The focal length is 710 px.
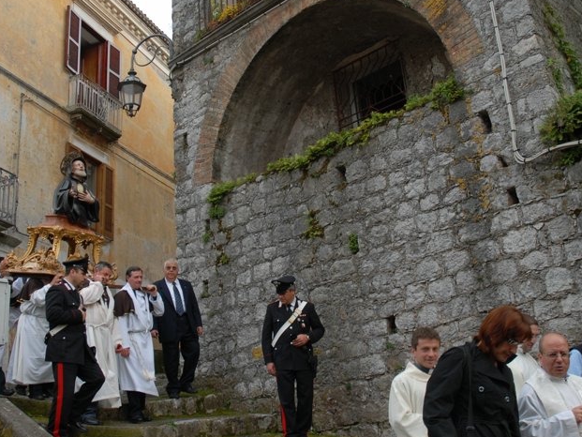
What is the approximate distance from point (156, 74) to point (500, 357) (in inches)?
659

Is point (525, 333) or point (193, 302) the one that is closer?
point (525, 333)

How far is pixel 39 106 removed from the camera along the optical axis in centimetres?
1433

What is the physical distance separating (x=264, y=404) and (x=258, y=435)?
1103 millimetres

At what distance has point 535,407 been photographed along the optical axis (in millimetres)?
4051

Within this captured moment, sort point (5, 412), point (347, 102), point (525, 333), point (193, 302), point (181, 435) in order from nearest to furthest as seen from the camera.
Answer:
1. point (525, 333)
2. point (5, 412)
3. point (181, 435)
4. point (193, 302)
5. point (347, 102)

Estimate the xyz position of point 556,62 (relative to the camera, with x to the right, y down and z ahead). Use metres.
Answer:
(2.72, -1.60, 7.33)

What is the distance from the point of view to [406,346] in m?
7.65

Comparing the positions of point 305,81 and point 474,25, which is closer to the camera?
point 474,25

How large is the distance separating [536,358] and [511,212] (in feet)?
7.62

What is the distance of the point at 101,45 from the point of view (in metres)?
16.8

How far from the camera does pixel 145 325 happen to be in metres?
7.54

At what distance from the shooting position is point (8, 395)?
7417 mm

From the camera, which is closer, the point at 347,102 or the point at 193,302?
the point at 193,302

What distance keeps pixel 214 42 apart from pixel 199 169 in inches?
78.6

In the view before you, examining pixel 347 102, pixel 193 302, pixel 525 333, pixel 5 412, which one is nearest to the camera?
pixel 525 333

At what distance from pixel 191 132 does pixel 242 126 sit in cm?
83

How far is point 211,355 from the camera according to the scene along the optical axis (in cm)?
949

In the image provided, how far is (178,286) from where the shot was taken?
27.0 ft

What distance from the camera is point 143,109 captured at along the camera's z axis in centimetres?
1802

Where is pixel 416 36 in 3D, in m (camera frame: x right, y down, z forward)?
(1.71, -2.48, 9.67)

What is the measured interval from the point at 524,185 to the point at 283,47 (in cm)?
443

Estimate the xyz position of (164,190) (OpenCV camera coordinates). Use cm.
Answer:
(-325, -71, 1825)
